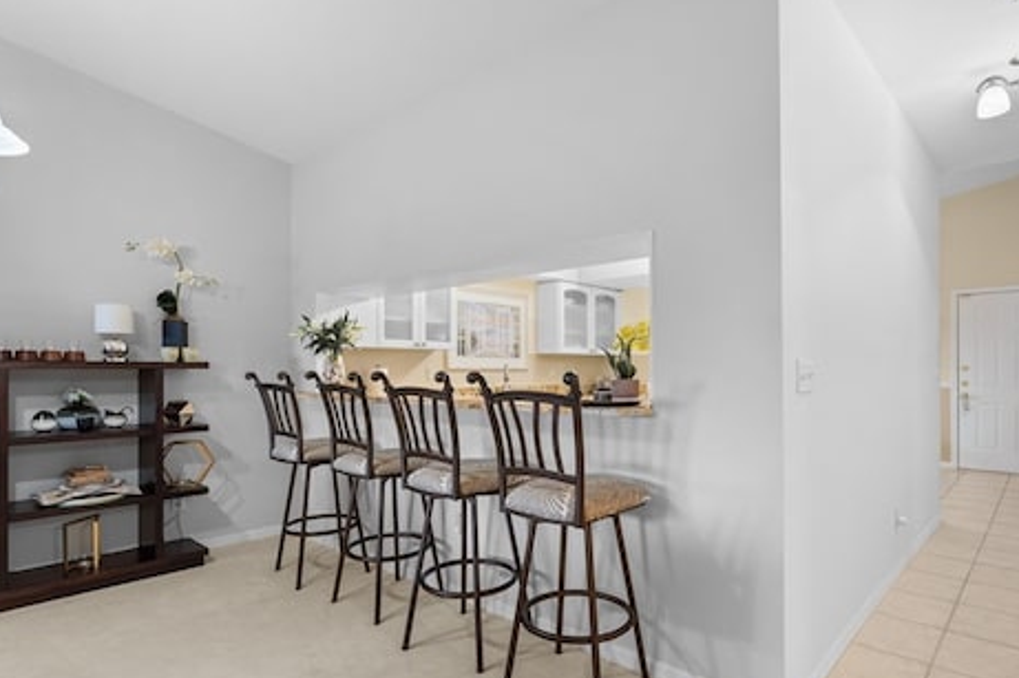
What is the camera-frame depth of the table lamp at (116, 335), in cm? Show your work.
Edges: (113, 302), (113, 361)
True span parallel to the image plane ≈ 34.7 cm
Span in pixels = 361 − 302 = 59 px
Focal length ≈ 610 px
Distance = focal length × true span / span in pixels = 610 × 34.7 / 59 = 358.8 cm
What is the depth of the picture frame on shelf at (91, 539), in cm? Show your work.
Edges: (92, 513), (92, 572)
True span parallel to the image plane ≈ 33.5 cm
Span in pixels = 572 − 513 = 59 px
Distance = focal length × true span / span in pixels = 610 × 33.5 / 59 = 346.4 cm
